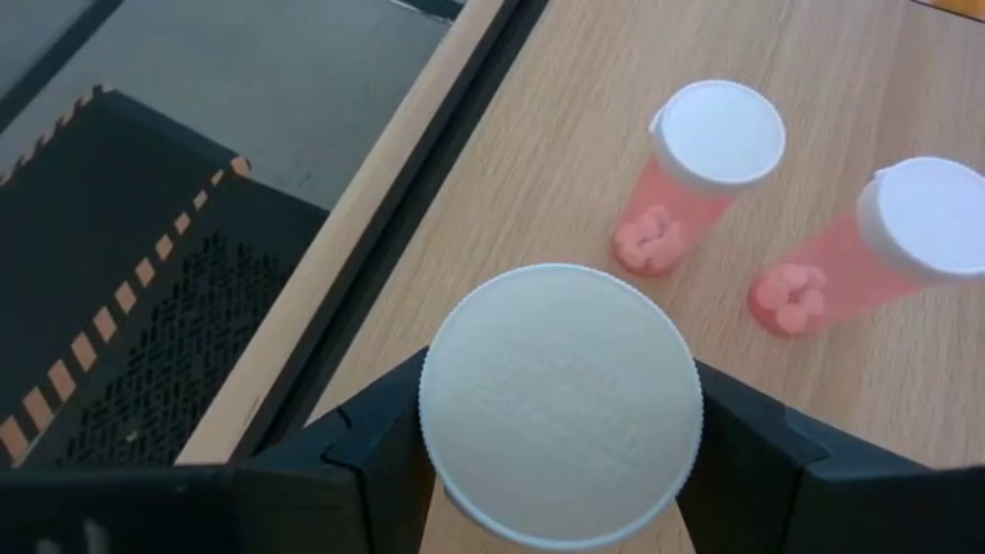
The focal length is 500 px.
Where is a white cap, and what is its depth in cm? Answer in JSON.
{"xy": [716, 125], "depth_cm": 10.4}
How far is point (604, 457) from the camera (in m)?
0.075
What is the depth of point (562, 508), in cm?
7.3
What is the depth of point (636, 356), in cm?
8.0
